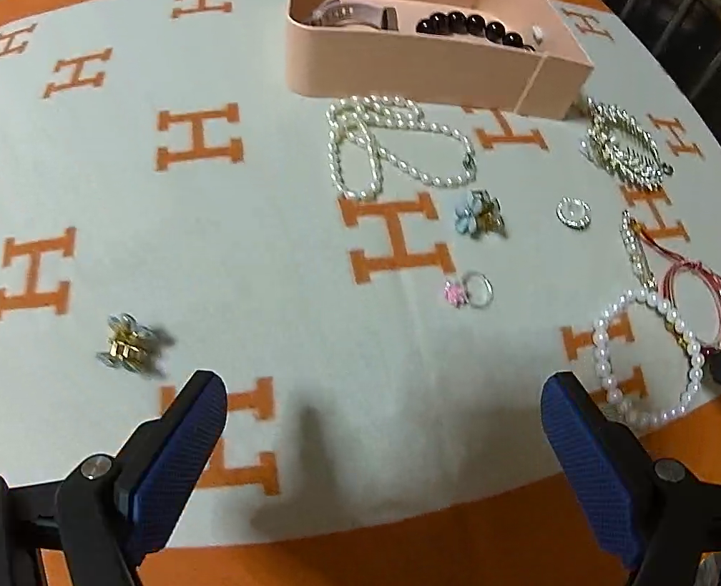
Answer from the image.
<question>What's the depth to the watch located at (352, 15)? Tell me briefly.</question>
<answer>Depth: 252 mm.</answer>
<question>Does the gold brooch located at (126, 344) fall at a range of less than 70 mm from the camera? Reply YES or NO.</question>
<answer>NO</answer>
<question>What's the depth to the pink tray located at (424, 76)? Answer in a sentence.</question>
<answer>I'd estimate 217 mm.</answer>
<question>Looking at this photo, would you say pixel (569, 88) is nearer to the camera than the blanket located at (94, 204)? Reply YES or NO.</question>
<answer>NO</answer>
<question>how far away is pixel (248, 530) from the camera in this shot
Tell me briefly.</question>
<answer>Roughly 139 mm from the viewpoint.</answer>
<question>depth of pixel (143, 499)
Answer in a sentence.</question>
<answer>Pixel (143, 499) sits about 69 mm away.</answer>
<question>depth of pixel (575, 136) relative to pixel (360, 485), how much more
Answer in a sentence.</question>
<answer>That's about 93 mm.</answer>
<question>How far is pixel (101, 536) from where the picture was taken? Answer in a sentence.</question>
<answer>The camera is 56 mm from pixel (101, 536).</answer>
